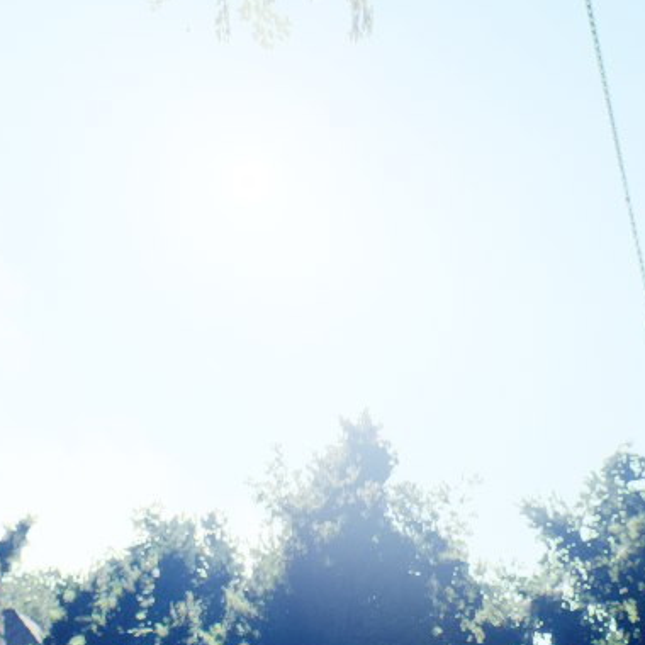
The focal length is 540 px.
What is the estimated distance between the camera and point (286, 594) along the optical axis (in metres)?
33.6

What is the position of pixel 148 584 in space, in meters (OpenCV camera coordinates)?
(-14.30, 21.58, 49.89)

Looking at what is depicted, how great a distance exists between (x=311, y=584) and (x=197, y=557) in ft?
136

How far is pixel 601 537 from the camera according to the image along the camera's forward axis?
46713 millimetres

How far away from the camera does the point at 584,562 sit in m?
47.2

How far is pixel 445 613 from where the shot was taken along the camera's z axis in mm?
53179

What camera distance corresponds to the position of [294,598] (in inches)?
1274

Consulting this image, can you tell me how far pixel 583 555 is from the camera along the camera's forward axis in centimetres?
4643

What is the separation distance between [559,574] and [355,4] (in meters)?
48.6

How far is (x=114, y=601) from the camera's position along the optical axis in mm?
48206

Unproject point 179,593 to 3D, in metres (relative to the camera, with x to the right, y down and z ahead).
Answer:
(-15.14, 28.81, 64.34)

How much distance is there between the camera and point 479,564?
30815 mm

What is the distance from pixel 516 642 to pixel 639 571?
13558 mm

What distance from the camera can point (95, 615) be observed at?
46.3 metres

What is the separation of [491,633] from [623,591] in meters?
12.3

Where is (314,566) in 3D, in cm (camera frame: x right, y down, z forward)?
(-17, 1241, 3014)

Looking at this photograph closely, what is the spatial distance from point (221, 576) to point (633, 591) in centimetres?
4519
